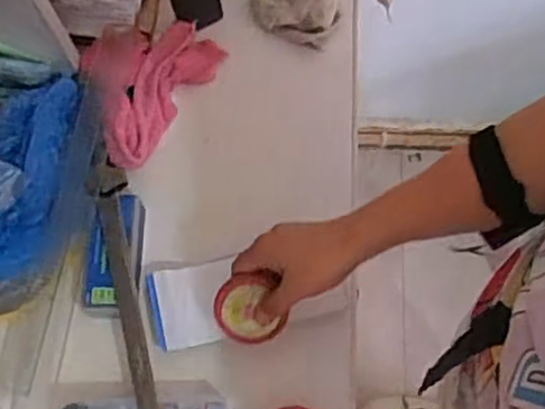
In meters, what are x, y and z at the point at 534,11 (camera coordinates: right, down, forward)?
(0.392, -0.287, 1.083)

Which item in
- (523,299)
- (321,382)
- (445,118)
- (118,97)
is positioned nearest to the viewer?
(523,299)

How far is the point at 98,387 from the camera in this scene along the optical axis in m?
0.656

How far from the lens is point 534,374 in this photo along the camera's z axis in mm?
414

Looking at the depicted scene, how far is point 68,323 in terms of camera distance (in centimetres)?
67.3

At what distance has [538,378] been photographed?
1.344 ft

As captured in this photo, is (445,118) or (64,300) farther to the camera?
(445,118)

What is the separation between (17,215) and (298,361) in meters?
0.291

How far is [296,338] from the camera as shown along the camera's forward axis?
664 millimetres

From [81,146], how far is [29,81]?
0.089 meters

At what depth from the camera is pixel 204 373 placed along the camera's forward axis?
65.1 centimetres

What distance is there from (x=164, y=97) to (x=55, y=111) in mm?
109

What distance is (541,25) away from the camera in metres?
1.105

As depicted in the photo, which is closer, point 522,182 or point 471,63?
point 522,182

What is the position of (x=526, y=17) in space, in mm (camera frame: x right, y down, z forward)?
(384, -282, 1094)

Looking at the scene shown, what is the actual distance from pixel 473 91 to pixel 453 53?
0.335 feet

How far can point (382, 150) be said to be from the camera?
1500mm

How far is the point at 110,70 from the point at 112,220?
155 millimetres

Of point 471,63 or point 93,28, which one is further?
point 471,63

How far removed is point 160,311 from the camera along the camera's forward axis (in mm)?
657

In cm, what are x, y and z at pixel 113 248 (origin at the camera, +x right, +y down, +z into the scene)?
(-14.7, 4.1, 67.9)

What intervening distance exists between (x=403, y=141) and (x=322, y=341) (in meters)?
0.886

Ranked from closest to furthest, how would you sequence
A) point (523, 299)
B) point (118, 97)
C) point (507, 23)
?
point (523, 299) → point (118, 97) → point (507, 23)
